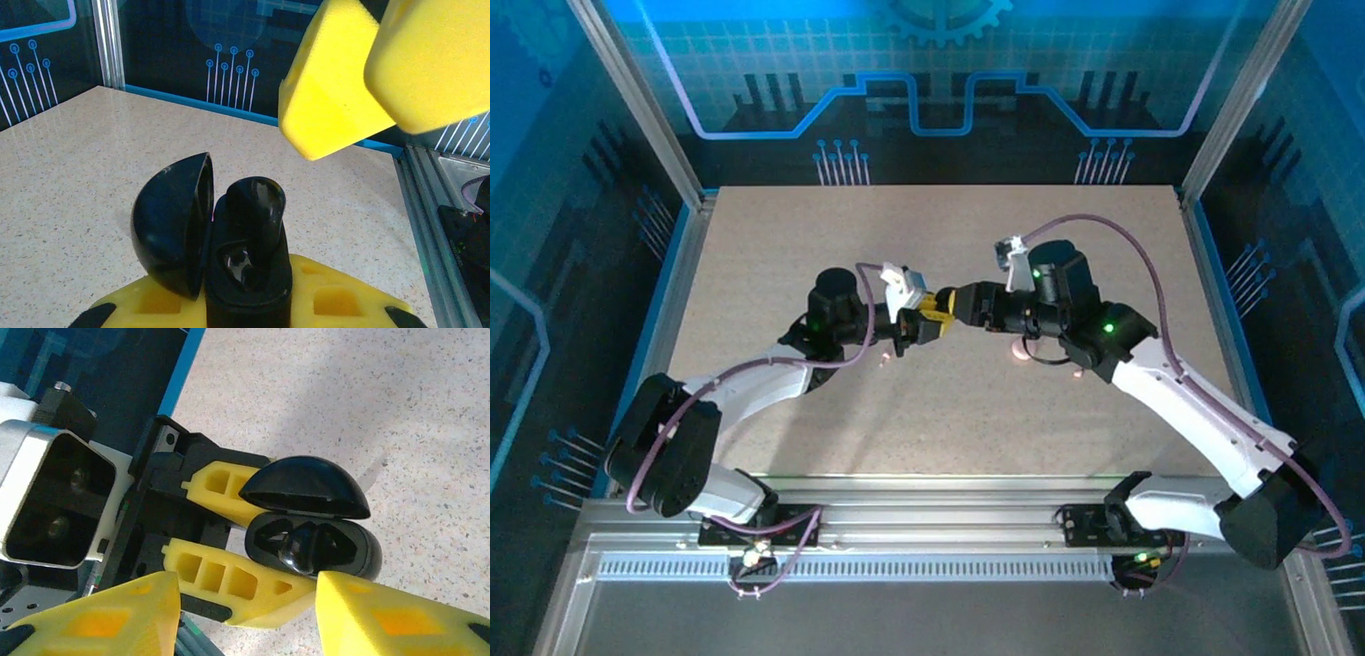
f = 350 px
Is the case at pixel (351, 554) sitting left or right of the fingertips?
A: left B: right
-> B: right
In the approach direction, what's the distance between the fingertips and the case at pixel (351, 554) (centimetres)?
-> 2.2 centimetres
